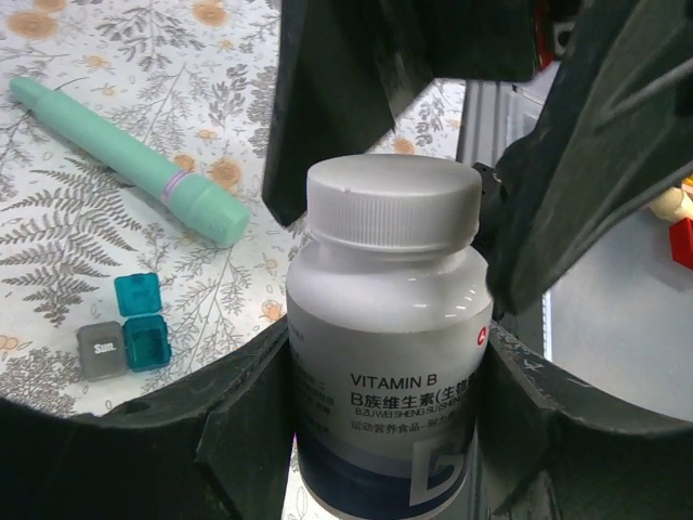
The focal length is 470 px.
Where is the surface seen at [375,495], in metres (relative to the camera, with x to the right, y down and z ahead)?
(0.007, 0.056, 0.108)

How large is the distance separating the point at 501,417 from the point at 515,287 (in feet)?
0.125

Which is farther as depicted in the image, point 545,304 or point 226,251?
point 545,304

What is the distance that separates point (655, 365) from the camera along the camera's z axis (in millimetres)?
527

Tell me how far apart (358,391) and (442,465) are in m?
0.031

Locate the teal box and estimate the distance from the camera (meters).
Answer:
[142, 326], 0.362 meters

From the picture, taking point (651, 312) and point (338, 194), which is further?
point (651, 312)

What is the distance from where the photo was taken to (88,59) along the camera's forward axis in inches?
19.58

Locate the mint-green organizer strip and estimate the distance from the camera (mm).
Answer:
[128, 157], 421 mm

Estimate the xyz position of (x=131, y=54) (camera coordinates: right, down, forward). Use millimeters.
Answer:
(-226, -217, 517)

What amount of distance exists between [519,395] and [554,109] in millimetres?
53

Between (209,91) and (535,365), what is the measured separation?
0.511 meters

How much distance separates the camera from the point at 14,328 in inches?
14.12

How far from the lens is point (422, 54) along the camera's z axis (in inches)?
6.06

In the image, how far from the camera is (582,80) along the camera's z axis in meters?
0.070

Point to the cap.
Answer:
[393,199]

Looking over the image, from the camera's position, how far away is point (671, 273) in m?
0.618

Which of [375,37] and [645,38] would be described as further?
[375,37]

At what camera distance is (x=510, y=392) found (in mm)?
93

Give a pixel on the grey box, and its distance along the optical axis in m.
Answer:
(101, 349), 0.346 m

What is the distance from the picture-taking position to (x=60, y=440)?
0.046 meters
